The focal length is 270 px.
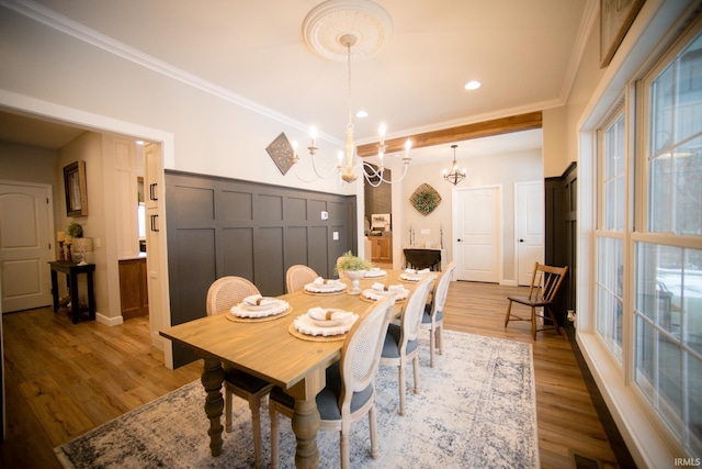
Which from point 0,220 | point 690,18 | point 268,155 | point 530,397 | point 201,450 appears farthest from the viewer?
point 0,220

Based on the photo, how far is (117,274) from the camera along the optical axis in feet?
12.2

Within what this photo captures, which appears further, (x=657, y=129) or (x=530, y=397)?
(x=530, y=397)

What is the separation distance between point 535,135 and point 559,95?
1656 millimetres

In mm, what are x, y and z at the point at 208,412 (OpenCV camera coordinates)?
(-778, 974, 1483)

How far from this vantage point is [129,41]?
2070 mm

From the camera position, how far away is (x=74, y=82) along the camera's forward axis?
1939 mm

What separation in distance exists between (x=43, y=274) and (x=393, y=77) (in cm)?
630

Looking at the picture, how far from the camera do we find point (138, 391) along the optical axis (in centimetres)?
215

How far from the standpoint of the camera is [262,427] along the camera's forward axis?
173 centimetres

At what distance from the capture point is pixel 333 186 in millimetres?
4516

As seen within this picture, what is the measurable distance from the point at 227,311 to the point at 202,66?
7.14ft

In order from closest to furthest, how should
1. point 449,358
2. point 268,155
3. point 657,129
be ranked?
point 657,129 < point 449,358 < point 268,155

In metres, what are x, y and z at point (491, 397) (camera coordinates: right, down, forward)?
(1.04, 1.20, 2.00)

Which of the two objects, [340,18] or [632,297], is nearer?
[632,297]

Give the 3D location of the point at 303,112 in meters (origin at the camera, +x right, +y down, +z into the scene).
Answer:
(-0.61, -1.55, 3.45)

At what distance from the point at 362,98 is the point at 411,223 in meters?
4.03

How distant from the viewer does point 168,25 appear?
1.92 meters

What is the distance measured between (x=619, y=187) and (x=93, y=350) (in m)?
4.84

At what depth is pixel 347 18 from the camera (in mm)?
1816

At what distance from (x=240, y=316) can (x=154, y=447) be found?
889mm

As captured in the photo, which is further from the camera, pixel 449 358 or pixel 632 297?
pixel 449 358

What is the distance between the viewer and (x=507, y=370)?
2.36 meters
